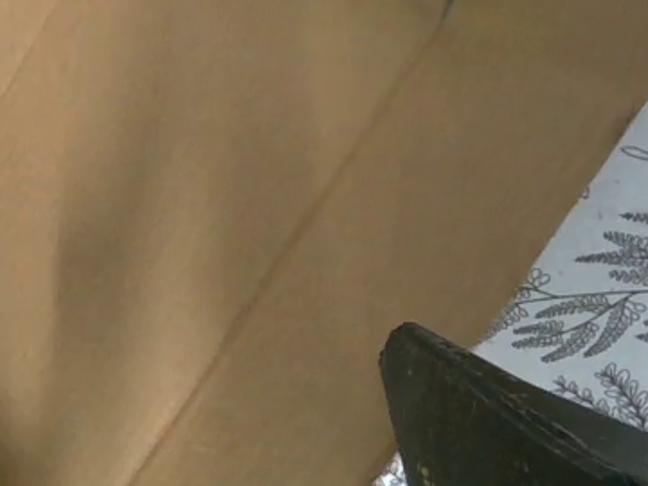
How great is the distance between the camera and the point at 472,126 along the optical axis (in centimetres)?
18.0

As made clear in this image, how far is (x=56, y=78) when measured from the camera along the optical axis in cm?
19.0

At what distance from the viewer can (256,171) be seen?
0.609ft

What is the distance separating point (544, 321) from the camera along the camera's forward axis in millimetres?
201

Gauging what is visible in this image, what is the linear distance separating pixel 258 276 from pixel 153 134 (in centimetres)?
4.3

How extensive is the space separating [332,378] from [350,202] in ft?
0.13

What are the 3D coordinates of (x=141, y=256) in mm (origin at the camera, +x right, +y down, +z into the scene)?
(-45, 3, 186)

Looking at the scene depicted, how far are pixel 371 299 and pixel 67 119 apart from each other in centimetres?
8.7

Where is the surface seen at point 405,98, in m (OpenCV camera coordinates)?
(0.017, -0.033, 0.183)

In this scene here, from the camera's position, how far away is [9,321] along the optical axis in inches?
7.43

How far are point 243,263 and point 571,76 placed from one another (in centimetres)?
8.1

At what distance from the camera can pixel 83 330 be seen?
7.34 inches

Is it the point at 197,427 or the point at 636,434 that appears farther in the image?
the point at 197,427

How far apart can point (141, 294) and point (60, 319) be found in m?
0.02

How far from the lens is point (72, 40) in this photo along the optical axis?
0.19 metres

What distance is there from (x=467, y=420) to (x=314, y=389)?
0.227 feet

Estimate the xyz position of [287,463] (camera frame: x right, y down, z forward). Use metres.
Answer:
(-0.009, 0.050, 0.180)

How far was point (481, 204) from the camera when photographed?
183 millimetres

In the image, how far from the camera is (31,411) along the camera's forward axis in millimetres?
185

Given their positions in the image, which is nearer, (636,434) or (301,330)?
(636,434)
